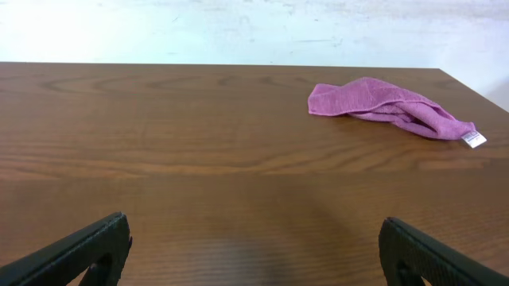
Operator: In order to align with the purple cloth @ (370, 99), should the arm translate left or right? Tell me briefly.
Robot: I'm going with right.
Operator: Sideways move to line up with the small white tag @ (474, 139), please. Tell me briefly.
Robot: My estimate is 0.33 meters to the right.
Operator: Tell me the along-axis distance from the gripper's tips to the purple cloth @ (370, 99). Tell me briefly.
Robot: 0.34 meters along the approach axis.
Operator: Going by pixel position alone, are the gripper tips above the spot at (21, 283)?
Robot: Yes.
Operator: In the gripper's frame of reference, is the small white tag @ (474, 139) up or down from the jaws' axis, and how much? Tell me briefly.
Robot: Shift 0.08 meters down.
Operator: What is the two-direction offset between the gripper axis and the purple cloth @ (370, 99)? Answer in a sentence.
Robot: Move the gripper 0.19 meters to the right and 0.04 meters down.
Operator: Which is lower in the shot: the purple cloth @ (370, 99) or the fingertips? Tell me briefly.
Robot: In the shot, the fingertips appear lower than the purple cloth @ (370, 99).
